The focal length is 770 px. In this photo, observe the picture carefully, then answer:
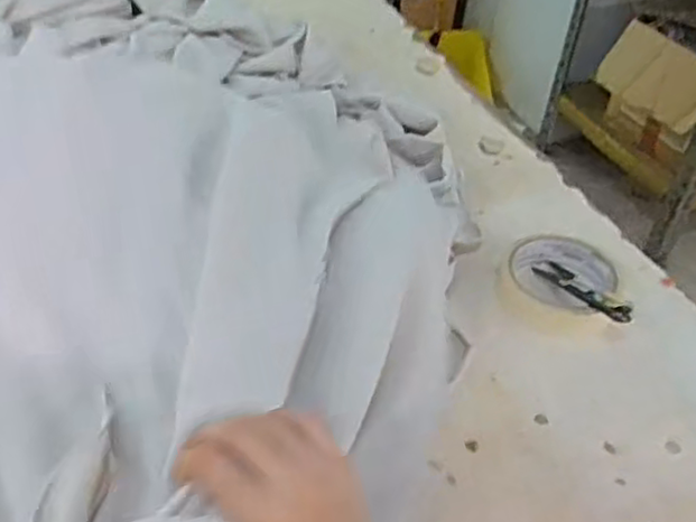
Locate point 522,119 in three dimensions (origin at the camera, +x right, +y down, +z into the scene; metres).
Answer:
(0.473, -0.384, 2.108)

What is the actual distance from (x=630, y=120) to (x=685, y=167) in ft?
0.537

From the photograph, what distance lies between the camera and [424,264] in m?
0.529

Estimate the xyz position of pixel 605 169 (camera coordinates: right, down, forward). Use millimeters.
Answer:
(621, -220, 1887)

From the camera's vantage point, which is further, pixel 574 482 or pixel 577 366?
pixel 577 366

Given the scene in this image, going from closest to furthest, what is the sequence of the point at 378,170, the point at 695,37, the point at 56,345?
the point at 56,345 → the point at 378,170 → the point at 695,37

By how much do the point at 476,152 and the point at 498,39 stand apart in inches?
60.80

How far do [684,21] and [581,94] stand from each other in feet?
0.989

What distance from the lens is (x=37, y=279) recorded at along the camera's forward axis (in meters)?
0.504

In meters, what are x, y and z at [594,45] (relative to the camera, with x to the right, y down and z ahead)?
(0.568, -0.498, 1.802)

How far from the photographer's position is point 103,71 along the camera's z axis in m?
0.601

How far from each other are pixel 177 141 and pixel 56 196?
0.307ft

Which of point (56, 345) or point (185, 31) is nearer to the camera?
point (56, 345)

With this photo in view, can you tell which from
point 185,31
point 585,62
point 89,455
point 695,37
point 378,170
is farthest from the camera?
point 585,62

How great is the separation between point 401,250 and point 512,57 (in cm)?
172.8

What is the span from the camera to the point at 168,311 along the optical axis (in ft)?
1.581

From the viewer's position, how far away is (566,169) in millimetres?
2053

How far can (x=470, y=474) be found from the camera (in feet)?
1.577

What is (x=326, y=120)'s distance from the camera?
2.145 feet

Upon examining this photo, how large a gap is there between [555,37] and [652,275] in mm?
1412

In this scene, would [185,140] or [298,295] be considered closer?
[298,295]

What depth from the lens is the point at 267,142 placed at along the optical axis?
584 millimetres

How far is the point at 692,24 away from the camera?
161.7 cm
